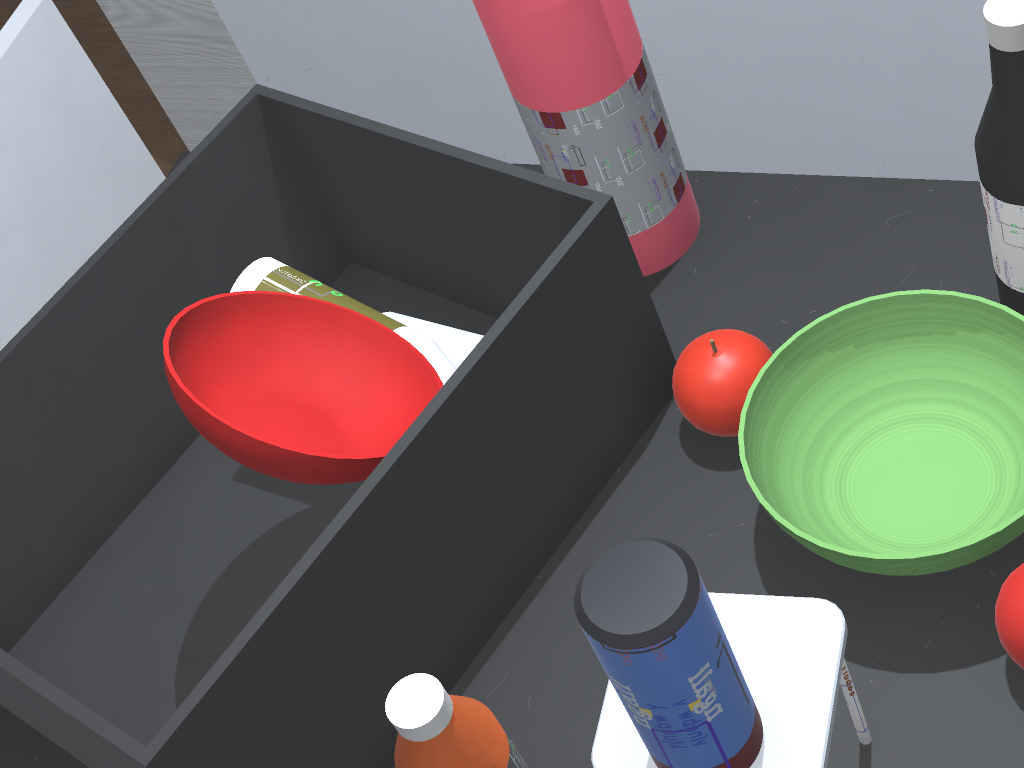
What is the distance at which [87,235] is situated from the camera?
4.660 ft

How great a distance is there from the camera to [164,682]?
3.595 ft

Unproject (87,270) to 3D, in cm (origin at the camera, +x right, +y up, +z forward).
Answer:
(-26.5, 7.1, 110.3)

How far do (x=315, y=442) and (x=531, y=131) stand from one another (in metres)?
0.252

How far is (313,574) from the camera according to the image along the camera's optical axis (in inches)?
35.48

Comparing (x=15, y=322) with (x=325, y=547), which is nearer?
(x=325, y=547)

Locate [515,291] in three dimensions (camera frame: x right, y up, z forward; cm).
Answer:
(0.2, 6.0, 115.3)

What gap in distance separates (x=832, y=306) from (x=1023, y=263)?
0.475 feet

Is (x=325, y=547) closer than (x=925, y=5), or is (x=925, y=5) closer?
(x=325, y=547)

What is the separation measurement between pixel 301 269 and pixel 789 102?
39.0 cm

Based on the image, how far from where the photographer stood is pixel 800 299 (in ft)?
3.718

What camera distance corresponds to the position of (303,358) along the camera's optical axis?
1.058m

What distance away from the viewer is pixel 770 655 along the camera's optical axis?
834 millimetres

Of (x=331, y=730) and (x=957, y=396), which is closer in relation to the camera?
(x=331, y=730)

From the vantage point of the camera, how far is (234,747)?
0.896 metres

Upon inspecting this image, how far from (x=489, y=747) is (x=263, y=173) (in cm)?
48.2

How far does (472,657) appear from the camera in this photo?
40.79 inches
